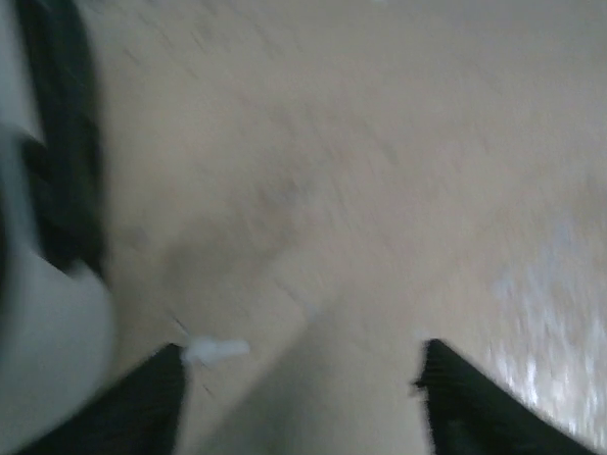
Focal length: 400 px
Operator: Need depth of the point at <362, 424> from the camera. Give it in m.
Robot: 0.147 m
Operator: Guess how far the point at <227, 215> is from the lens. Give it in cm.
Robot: 18.8 cm
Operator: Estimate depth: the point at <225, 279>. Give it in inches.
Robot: 6.9 in
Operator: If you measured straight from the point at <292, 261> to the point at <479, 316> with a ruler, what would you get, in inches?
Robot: 3.2 in
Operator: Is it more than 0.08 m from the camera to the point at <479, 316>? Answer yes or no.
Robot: Yes
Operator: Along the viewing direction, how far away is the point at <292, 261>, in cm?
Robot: 17.7 cm
